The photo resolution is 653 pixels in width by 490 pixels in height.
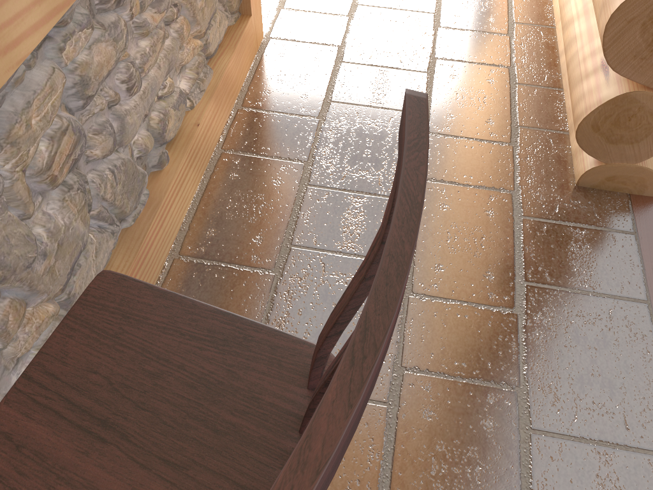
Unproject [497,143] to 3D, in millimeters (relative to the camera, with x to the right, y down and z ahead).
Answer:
(715, -425, 2362)

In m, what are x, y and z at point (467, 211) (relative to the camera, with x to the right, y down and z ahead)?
(0.53, -0.13, 2.13)

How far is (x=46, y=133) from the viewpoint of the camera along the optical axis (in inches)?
51.5

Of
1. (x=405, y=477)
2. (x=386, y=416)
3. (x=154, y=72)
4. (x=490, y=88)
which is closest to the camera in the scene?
(x=405, y=477)

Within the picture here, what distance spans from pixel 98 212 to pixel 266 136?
0.95m

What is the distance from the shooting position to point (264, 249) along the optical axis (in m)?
2.00

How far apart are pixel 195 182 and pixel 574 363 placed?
1456 mm

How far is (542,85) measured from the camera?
2607mm

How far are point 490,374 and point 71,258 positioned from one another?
4.06ft

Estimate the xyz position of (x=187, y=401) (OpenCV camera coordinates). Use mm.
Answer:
(-190, 214, 774)

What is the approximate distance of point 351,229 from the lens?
2.06 metres

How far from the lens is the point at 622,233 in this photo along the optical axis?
2.08m

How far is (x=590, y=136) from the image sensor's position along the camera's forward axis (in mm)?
2025

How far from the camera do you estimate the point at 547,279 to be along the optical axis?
6.39ft

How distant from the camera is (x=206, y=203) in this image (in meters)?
2.13

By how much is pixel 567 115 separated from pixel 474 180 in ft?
2.04

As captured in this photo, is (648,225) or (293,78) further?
(293,78)

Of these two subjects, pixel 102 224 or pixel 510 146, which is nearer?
pixel 102 224

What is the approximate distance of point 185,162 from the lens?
200 centimetres

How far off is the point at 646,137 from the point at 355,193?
105cm

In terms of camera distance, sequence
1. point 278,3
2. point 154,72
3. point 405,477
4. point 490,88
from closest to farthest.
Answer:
1. point 405,477
2. point 154,72
3. point 490,88
4. point 278,3

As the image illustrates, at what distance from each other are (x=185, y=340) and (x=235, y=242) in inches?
47.3

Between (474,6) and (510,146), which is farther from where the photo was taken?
(474,6)
